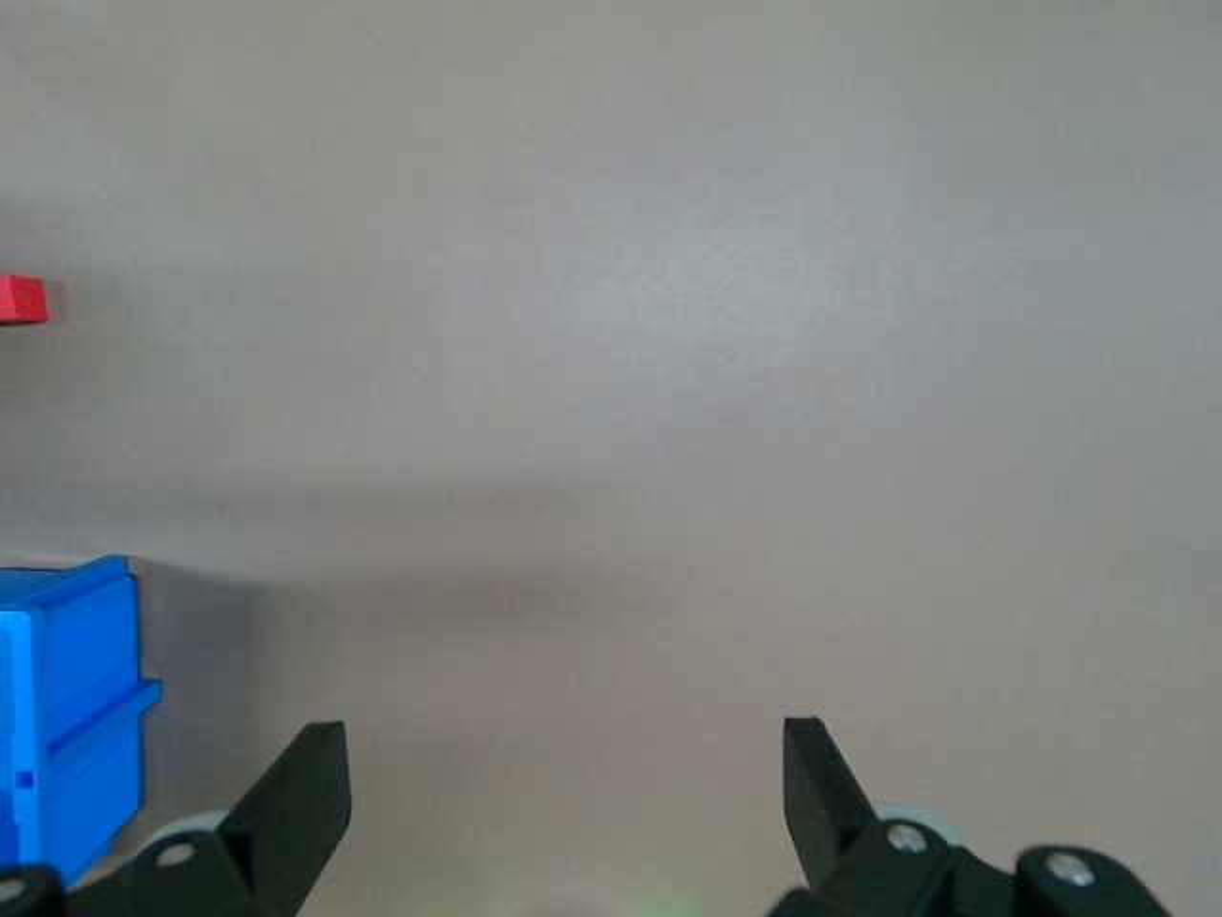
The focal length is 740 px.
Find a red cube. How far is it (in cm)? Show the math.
Pixel: (21, 298)
Edges: (24, 276), (24, 323)
Span in the image = 323 - 276 = 47 px
Real span ≈ 4.0 cm
Distance from the camera = focal length × real span / span in the image = 740 × 4.0 / 47 = 63.0 cm
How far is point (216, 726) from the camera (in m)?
0.682
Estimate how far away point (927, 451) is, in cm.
65.0
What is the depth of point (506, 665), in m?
0.675
